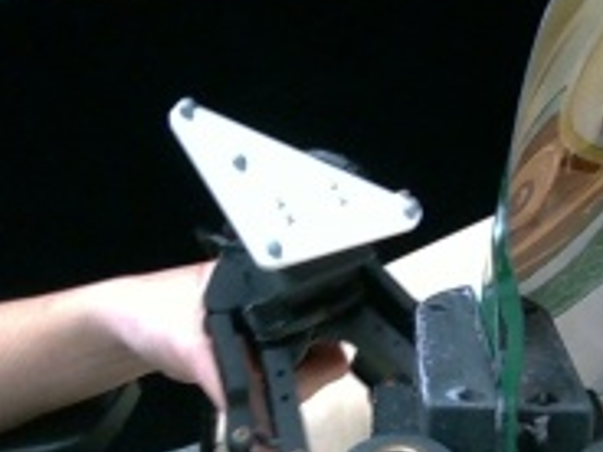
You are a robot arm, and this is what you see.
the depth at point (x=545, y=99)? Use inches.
3.7 inches

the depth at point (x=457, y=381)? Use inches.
3.2 inches

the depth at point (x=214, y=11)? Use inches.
42.1 inches

